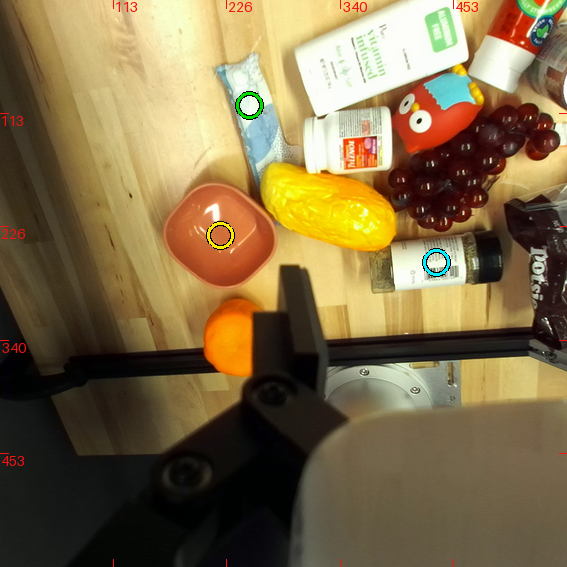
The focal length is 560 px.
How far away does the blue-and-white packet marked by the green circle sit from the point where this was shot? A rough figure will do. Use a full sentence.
The distance between the lens and the blue-and-white packet marked by the green circle is 454 mm.
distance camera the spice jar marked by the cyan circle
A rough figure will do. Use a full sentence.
The estimated depth of the spice jar marked by the cyan circle from the camera is 464 mm.
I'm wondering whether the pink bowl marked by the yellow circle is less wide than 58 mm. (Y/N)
N
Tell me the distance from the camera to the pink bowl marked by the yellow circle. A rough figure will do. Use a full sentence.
The pink bowl marked by the yellow circle has a depth from the camera of 521 mm.
